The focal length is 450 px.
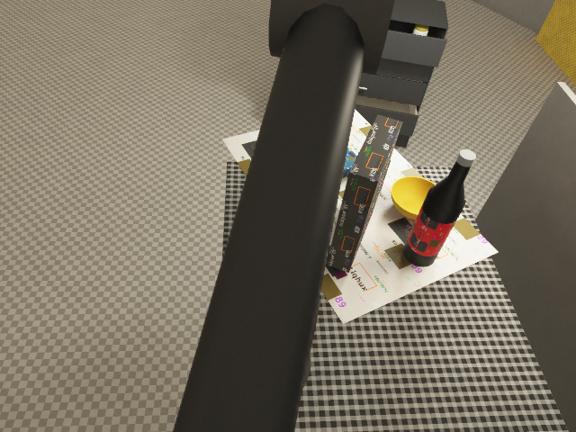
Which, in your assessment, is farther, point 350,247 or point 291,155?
point 350,247

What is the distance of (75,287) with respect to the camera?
1779 millimetres

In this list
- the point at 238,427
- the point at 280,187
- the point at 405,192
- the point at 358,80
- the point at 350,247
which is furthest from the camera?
the point at 405,192

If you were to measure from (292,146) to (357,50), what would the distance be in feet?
0.43

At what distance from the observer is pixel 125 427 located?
4.767 ft

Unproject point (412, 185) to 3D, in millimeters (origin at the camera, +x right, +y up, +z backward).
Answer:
(323, 78, -1168)

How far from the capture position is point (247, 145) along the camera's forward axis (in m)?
1.26

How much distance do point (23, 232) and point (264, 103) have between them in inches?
58.26

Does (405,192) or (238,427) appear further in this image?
(405,192)

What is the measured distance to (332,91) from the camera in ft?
1.24

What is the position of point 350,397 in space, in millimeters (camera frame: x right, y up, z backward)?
(113, -328, -815)

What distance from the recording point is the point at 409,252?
3.337 feet

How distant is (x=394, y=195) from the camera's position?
114.4 cm

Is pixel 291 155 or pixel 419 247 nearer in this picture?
pixel 291 155

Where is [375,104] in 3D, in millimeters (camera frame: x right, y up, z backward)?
(498, 631, -2557)

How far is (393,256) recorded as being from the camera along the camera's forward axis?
1041mm

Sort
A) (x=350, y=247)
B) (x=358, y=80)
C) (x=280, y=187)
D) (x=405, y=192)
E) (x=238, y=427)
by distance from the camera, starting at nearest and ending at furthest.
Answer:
(x=238, y=427)
(x=280, y=187)
(x=358, y=80)
(x=350, y=247)
(x=405, y=192)

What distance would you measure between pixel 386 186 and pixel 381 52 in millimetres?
790

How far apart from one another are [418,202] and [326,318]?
42.7 cm

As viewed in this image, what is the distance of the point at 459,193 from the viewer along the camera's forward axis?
2.869 feet

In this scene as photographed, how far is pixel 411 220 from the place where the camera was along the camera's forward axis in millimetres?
1122

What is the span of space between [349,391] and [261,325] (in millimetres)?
598

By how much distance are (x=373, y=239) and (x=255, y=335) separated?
81.0cm
